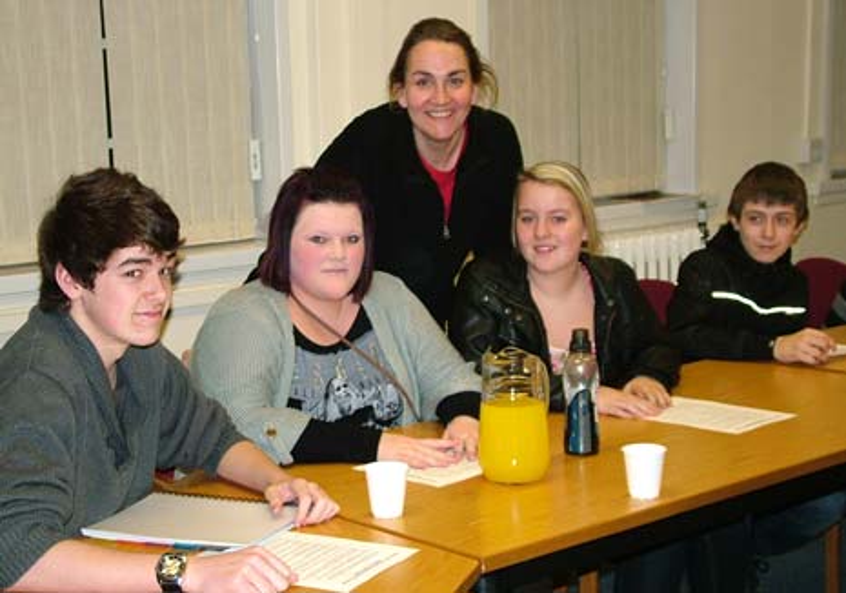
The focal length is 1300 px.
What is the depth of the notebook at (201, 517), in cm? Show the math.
Edges: (82, 533), (295, 506)
Real size ~ 35.5 cm
Apparent size = sqrt((295 - 82)**2 + (533 - 506)**2) = 215 px
Depth = focal length * real size / apparent size = 1300 * 35.5 / 215 = 214.7 cm
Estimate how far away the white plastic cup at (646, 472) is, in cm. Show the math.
Edges: (644, 442), (644, 501)
Real size ~ 10.2 cm
Apparent size = 501 - 442 = 59 px
Depth = focal length * real size / apparent size = 1300 * 10.2 / 59 = 224.7 cm
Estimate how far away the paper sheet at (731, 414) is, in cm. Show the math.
Edges: (672, 398), (793, 417)
Real size ~ 27.0 cm
Apparent size = sqrt((793 - 672)**2 + (417 - 398)**2) = 122 px
Depth = focal length * real size / apparent size = 1300 * 27.0 / 122 = 287.7 cm
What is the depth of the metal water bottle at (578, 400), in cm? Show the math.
Edges: (580, 328), (581, 456)
Real size ~ 25.5 cm
Apparent size = sqrt((581 - 580)**2 + (456 - 328)**2) = 128 px
Depth = focal length * real size / apparent size = 1300 * 25.5 / 128 = 259.0 cm
